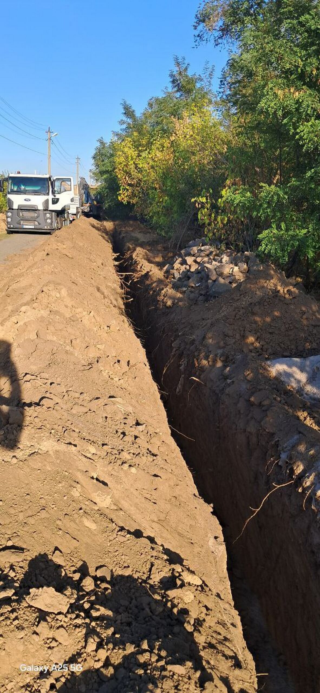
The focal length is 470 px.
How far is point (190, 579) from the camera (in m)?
3.775
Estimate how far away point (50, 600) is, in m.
2.736
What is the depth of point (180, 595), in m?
3.490
